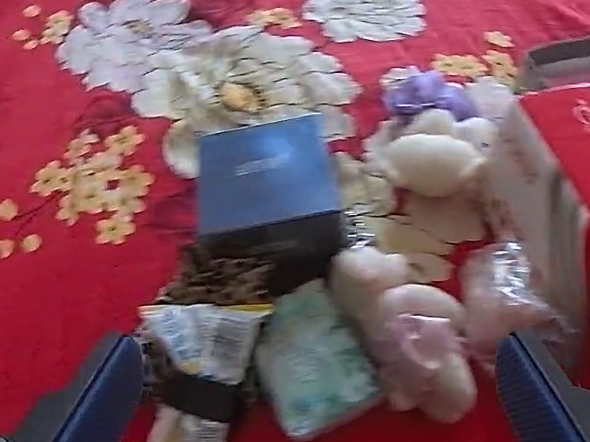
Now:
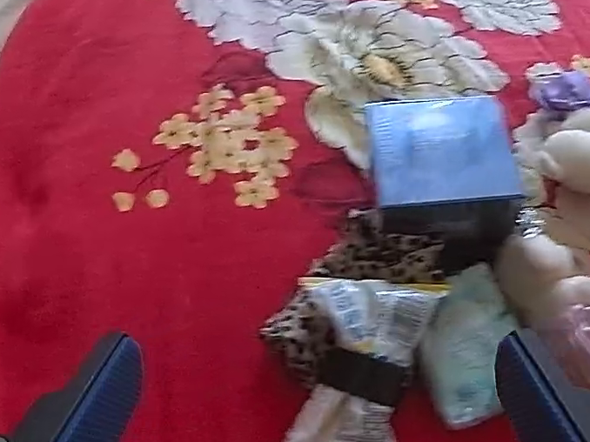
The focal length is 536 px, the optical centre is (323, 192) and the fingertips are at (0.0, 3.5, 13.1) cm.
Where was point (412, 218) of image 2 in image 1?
[234, 243]
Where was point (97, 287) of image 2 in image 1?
out of view
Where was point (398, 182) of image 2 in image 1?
[218, 210]
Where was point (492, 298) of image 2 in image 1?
[324, 313]
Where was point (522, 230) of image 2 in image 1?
[349, 243]
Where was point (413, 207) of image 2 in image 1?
[232, 232]
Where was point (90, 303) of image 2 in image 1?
out of view
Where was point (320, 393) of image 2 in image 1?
[162, 412]
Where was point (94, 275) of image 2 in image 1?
out of view
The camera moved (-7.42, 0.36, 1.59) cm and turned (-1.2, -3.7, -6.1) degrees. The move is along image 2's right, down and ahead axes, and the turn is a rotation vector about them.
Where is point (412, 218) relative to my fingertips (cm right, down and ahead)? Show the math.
Match in image 1: (234, 243)
Lens distortion: small
Without the rotation = (234, 243) rotated by (1.2, 3.7, 6.1) degrees = (265, 224)
Shift in x = 265 − 412 = -147 px
Pixels from centre = 265 − 323 = -58 px
Depth = (focal length × move right − pixels from centre × move ahead) ÷ shift = (536 × (-7.42) − (-58) × 1.59) ÷ (-147) = (-3977.12 − (-92.22)) ÷ (-147) = -3884.9 ÷ (-147) = 26.4 cm
Right of the camera = (x − centre x) × depth ÷ focal length = (412 − 323) × 26.4 ÷ 536 = 4.4 cm
Down from the camera = (y − centre y) × depth ÷ focal length = (218 − 192) × 26.4 ÷ 536 = 1.3 cm
Offset = (right, down, depth) − fingertips = (4.4, 1.3, 26.4) − (0.0, 3.5, 13.1) = (4.4, -2.2, 13.3) cm
Between the fingers? no
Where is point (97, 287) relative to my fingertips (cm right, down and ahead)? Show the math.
Match in image 1: out of view, so can't triangulate
Depth ≈ 27.9 cm
Right of the camera ≈ -12.6 cm
Down from the camera ≈ 5.3 cm
Offset = (right, down, depth) − fingertips = (-12.6, 5.3, 27.9) − (0.0, 3.5, 13.1) = (-12.6, 1.8, 14.8) cm
Between the fingers? no
